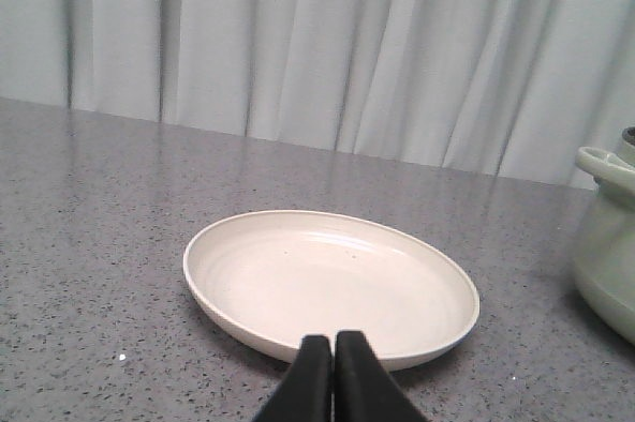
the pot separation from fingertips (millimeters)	303
